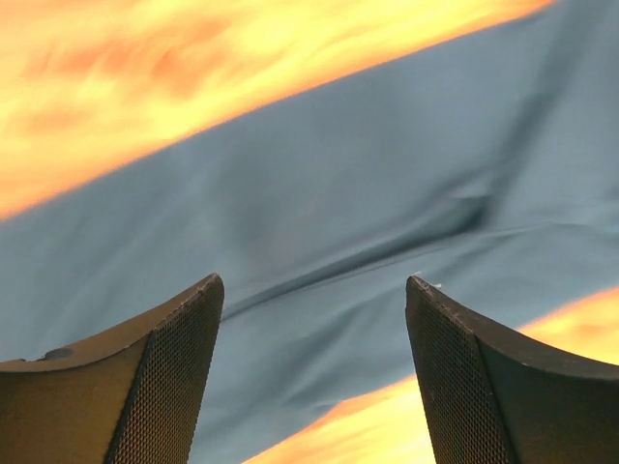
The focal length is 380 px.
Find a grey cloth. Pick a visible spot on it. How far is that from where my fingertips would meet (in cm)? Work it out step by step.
Where the fingertips would meet: at (313, 286), depth: about 14.9 cm
Grey cloth: at (456, 163), depth: about 29.4 cm
Ahead = object depth - fingertip depth = 29.4 - 14.9 = 14.5 cm
Right of the fingertips: about 11.1 cm
Down from the fingertips: about -7.6 cm
Straight-line distance = sqrt(ahead^2 + right^2 + down^2) = sqrt(14.5^2 + 11.1^2 + (-7.6)^2) = 19.8 cm
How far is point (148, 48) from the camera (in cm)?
26.7
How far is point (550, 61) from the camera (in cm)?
29.8
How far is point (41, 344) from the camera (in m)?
0.270
